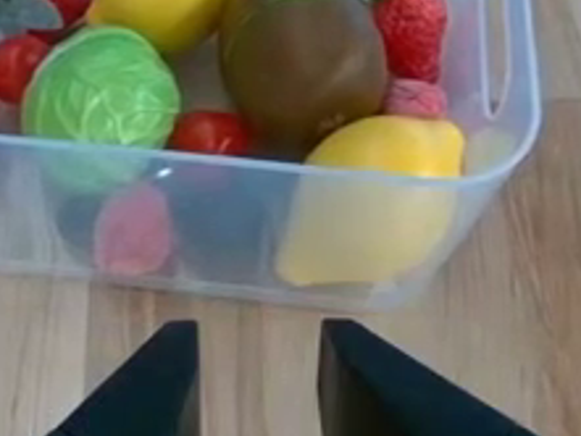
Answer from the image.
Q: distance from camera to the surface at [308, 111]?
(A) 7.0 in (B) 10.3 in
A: (B)
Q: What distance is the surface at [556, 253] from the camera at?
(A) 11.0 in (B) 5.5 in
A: (A)
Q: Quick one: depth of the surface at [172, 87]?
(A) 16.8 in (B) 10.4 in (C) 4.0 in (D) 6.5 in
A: (B)
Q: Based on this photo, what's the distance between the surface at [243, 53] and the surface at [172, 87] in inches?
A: 1.0 in
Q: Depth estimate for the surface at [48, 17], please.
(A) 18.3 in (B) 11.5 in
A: (B)
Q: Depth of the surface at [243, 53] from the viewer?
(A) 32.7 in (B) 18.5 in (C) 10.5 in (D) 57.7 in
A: (C)
